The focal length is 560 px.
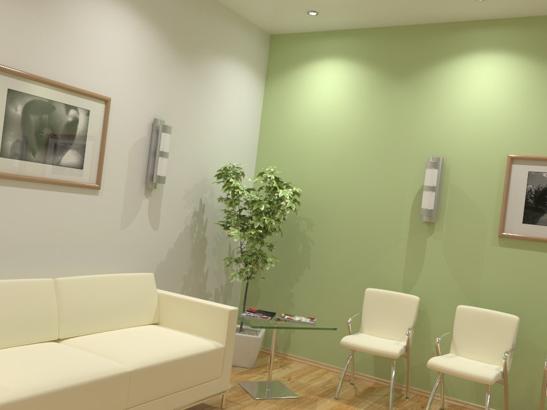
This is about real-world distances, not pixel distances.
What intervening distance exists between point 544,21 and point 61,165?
13.1 ft

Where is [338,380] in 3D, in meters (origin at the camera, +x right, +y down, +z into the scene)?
(0.60, 1.61, 5.10)

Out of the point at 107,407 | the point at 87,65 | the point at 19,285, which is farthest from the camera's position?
the point at 87,65

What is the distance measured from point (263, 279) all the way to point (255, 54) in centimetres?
235

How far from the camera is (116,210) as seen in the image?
14.4ft

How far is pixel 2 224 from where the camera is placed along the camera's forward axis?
11.7 feet

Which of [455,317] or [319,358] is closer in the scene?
[455,317]

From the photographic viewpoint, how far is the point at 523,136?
4664 millimetres

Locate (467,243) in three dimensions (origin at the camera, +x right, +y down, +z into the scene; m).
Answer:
(1.68, 0.33, 4.84)

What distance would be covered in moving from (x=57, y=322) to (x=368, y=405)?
2.51m

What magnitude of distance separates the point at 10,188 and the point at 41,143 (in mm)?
375

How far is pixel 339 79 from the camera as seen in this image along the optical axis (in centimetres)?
557

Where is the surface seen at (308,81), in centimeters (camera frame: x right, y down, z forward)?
(36, -127, 575)

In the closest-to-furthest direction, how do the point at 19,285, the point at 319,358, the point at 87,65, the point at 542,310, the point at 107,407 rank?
the point at 107,407, the point at 19,285, the point at 87,65, the point at 542,310, the point at 319,358

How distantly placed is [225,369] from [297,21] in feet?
11.1

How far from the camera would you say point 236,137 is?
5.66 metres

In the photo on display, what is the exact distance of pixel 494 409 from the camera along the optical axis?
464cm

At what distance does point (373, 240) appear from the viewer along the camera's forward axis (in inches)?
208

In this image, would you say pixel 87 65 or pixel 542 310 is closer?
pixel 87 65

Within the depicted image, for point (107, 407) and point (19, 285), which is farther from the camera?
point (19, 285)

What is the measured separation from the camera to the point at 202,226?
17.5 feet

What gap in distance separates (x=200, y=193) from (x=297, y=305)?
151 cm

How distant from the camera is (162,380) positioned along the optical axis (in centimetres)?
343
